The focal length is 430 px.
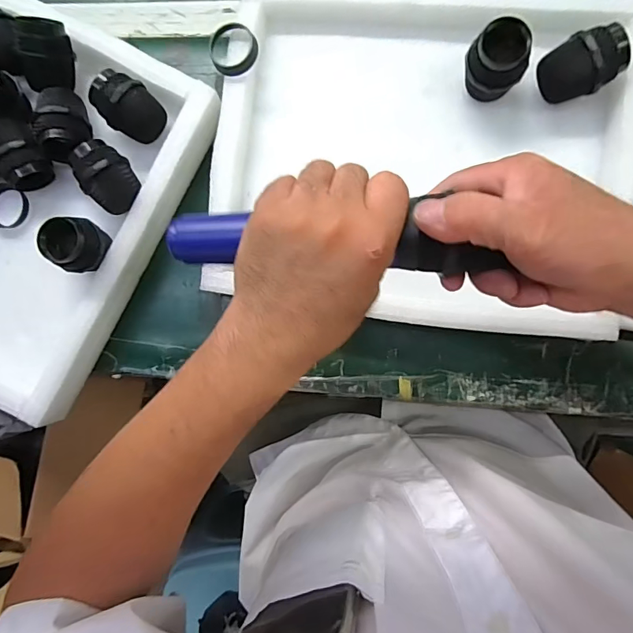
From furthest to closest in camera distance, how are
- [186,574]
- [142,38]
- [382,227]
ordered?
[186,574], [142,38], [382,227]

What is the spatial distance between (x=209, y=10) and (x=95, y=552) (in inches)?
19.79

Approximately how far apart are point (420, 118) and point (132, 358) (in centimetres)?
37.0

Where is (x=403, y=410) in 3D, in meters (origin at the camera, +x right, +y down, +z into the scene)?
(0.098, 0.107, 0.490)

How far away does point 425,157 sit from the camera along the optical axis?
0.405 metres

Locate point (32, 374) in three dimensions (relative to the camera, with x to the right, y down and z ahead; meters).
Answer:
(-0.269, 0.055, 0.409)

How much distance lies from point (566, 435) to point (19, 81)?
2.281 feet

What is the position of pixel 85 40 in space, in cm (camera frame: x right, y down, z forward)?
(-22.0, -26.3, 41.2)

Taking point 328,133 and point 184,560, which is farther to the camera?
point 184,560

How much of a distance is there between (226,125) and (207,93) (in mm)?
35

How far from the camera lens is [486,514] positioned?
30.5 centimetres

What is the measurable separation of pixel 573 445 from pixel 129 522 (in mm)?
486

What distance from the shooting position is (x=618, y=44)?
338mm

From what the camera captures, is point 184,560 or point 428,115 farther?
point 184,560

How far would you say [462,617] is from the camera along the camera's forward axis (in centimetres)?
23.3

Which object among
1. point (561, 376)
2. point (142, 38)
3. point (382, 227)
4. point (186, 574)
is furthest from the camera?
point (186, 574)

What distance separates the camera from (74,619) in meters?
0.235

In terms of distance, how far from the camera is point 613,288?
0.221 m

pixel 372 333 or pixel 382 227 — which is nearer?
pixel 382 227

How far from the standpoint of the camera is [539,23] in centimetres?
36.8

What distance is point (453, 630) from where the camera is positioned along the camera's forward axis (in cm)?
22.6

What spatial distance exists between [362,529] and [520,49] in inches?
15.44

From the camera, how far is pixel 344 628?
0.727ft
